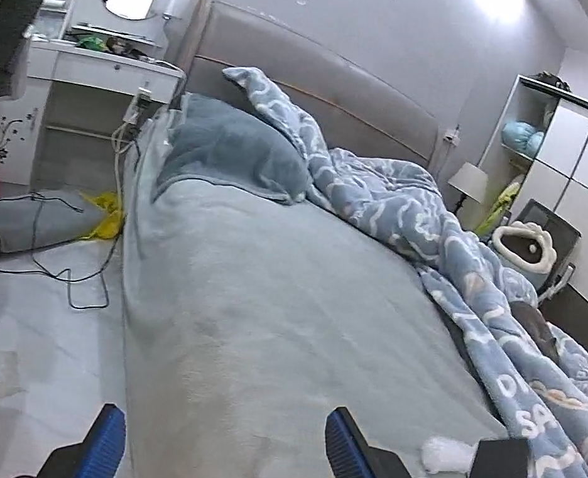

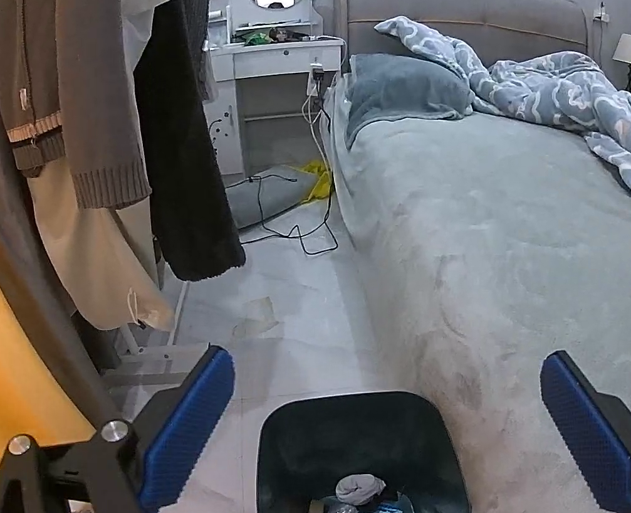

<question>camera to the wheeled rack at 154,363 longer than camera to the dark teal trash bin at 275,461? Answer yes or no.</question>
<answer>Yes.</answer>
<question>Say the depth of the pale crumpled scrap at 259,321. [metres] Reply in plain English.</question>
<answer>1.02 m, roughly.</answer>
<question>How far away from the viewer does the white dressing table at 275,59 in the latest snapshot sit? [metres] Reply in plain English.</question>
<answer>1.52 m or so.</answer>
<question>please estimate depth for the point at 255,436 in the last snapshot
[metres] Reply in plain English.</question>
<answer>The point at 255,436 in the last snapshot sits about 0.72 m away.</answer>
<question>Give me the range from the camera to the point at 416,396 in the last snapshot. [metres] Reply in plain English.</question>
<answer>0.44 m from the camera.</answer>
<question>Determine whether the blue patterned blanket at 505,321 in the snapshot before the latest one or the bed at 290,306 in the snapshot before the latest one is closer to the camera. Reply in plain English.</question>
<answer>the bed</answer>
